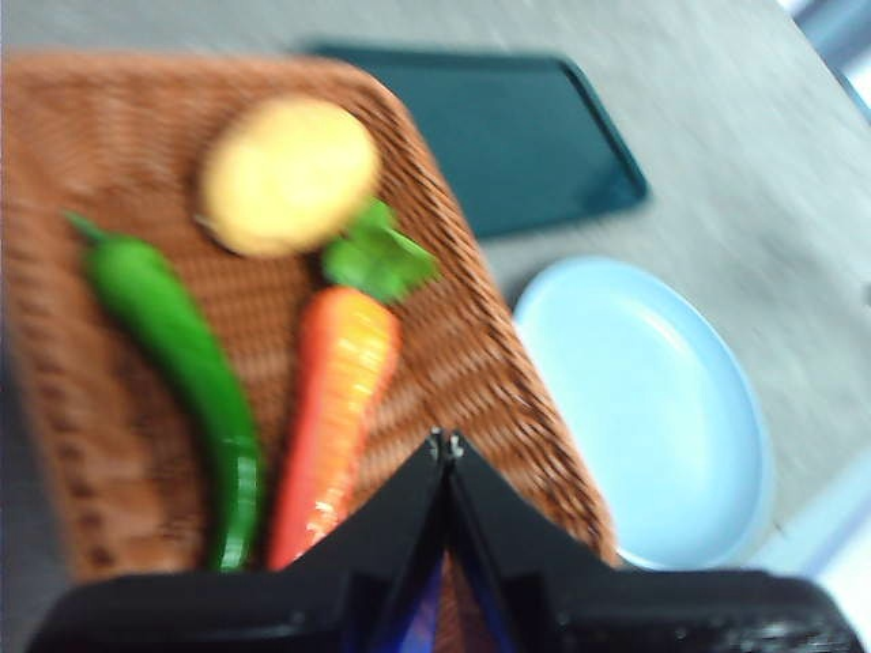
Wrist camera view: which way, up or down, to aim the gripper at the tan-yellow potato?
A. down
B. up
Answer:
B
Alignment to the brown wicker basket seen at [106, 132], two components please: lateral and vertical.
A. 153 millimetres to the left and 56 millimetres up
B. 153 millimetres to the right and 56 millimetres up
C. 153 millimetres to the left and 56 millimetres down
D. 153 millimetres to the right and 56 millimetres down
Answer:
A
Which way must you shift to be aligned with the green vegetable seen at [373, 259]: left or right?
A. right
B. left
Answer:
B
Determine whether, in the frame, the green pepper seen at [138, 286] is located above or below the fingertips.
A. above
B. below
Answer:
A
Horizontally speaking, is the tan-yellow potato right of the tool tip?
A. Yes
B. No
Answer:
B
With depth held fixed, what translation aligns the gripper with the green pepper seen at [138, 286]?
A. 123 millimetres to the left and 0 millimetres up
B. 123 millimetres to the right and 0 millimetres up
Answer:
A
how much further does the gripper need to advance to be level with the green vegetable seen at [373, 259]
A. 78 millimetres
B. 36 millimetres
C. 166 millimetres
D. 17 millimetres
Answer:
C
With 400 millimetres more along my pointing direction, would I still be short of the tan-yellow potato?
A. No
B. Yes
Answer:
A
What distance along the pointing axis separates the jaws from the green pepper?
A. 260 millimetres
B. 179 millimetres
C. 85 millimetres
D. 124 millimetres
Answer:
D
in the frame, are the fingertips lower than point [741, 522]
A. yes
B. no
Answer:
B
